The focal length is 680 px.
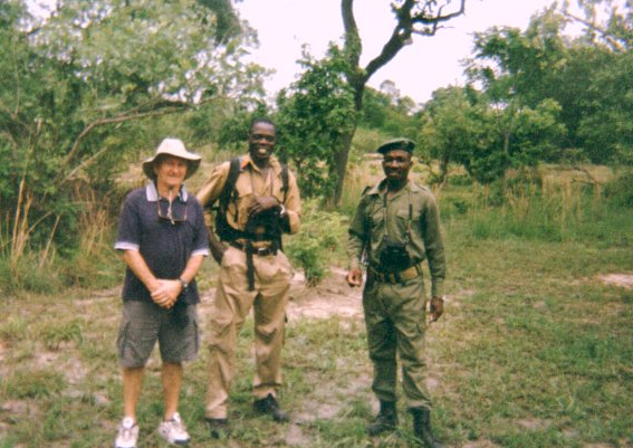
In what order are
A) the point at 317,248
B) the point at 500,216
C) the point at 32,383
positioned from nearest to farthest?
the point at 32,383 → the point at 317,248 → the point at 500,216

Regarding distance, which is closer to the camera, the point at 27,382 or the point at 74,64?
the point at 27,382

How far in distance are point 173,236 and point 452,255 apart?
25.8 feet

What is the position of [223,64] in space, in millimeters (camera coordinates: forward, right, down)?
(8825, -1211, -2085)

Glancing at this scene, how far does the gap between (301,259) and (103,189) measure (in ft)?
12.3

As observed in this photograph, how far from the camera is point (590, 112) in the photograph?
854 inches

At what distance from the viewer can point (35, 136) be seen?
816 centimetres

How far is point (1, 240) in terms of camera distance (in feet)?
26.0

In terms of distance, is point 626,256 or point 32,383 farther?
point 626,256

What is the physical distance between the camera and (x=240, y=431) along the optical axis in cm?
434

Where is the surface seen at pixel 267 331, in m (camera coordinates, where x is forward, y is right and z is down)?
(4.56, -0.33, 0.72)

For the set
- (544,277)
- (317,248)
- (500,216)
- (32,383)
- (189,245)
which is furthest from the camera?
(500,216)

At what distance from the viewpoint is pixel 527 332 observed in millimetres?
6985

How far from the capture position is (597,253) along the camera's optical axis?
38.2 ft

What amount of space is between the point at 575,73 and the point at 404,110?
672 inches

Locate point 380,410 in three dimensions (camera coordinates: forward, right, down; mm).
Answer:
(4578, 429, 1258)

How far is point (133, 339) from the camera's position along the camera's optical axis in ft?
12.8

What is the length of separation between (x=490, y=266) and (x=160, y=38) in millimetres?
5813

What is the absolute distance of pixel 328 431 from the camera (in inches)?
175

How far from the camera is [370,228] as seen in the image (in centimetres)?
454

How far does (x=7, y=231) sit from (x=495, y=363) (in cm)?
576

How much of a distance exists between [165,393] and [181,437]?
0.28 m

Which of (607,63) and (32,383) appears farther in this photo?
(607,63)
